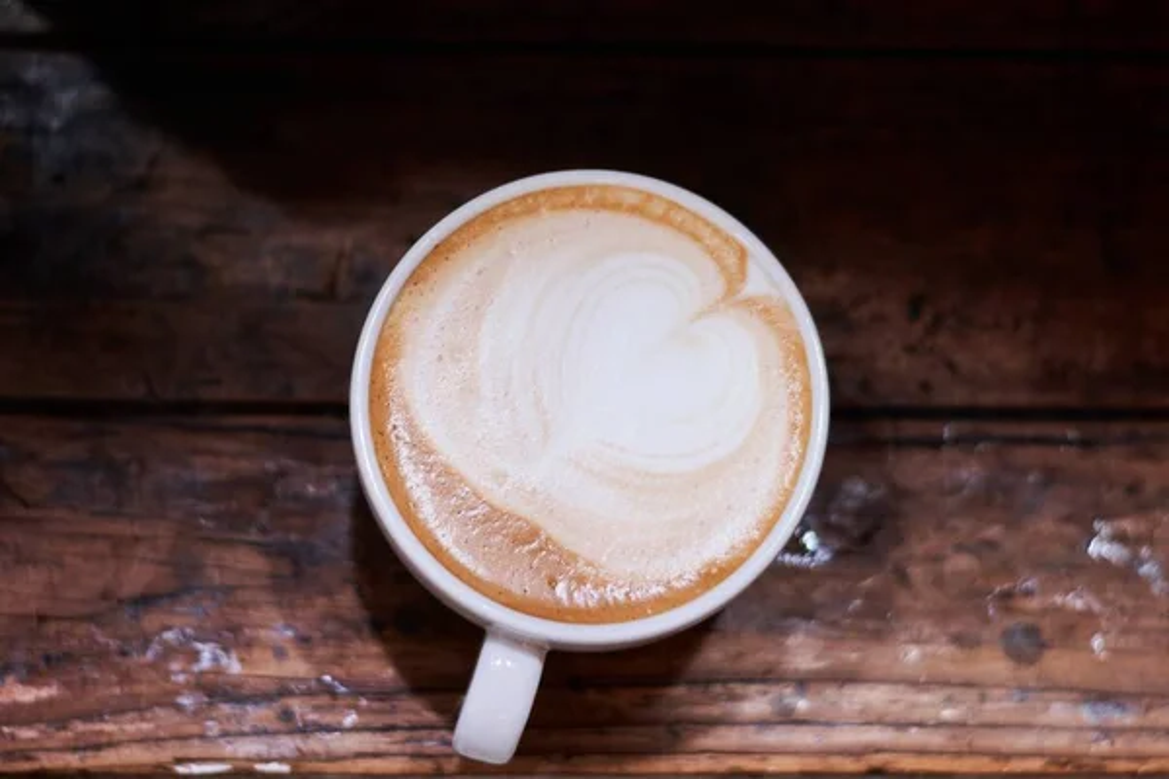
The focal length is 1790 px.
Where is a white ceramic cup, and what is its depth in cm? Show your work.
Pixel: (513, 626)
Edge pixels: (484, 760), (659, 182)
Apparent size = sqrt((659 - 484)^2 + (760 - 182)^2) = 604 px
True size ≈ 11.9 cm
Distance = focal length * true size / apparent size = 1790 * 11.9 / 604 = 35.3 cm
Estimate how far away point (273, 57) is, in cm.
43.5
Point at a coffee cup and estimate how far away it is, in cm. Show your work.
Pixel: (597, 386)
Edge pixels: (486, 760), (655, 182)
Apparent size = sqrt((655 - 486)^2 + (760 - 182)^2) = 602 px
True size ≈ 12.4 cm
Distance = focal length * true size / apparent size = 1790 * 12.4 / 602 = 36.9 cm
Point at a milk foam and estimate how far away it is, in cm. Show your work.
Pixel: (606, 390)
Edge pixels: (419, 269), (782, 503)
Apparent size = sqrt((782 - 419)^2 + (503 - 269)^2) = 432 px
True size ≈ 8.9 cm
Distance = focal length * true size / apparent size = 1790 * 8.9 / 432 = 36.9 cm
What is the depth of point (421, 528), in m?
0.361
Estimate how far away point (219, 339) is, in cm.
41.4
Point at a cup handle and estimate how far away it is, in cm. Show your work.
Pixel: (499, 700)
Edge pixels: (478, 758), (519, 641)
Apparent size = sqrt((519 - 478)^2 + (758 - 641)^2) = 124 px
True size ≈ 2.4 cm
Distance = focal length * true size / apparent size = 1790 * 2.4 / 124 = 34.6 cm
